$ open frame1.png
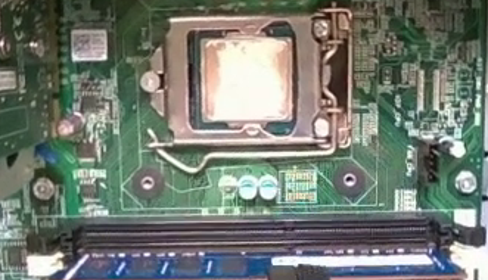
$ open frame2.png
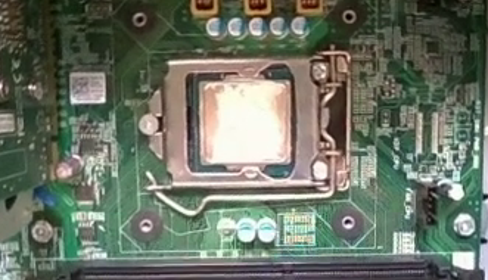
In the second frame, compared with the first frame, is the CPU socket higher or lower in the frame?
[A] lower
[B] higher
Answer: [A]
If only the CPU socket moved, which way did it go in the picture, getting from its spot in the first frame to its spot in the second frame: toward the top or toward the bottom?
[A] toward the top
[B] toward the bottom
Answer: [B]
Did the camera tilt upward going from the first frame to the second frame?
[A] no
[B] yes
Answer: [B]
